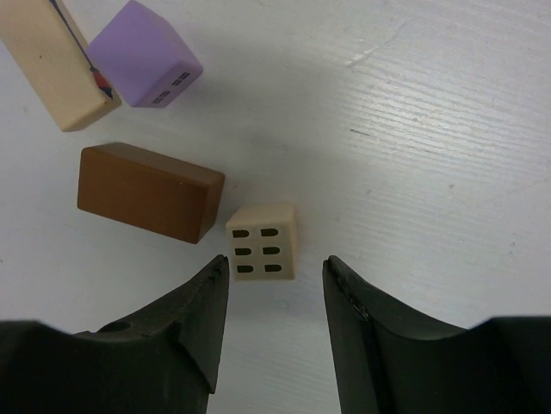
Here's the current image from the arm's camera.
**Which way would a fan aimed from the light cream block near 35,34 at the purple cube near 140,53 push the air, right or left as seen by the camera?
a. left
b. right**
b

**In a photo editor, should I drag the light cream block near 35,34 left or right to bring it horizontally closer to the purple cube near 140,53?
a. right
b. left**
a

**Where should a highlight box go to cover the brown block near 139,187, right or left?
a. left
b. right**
a

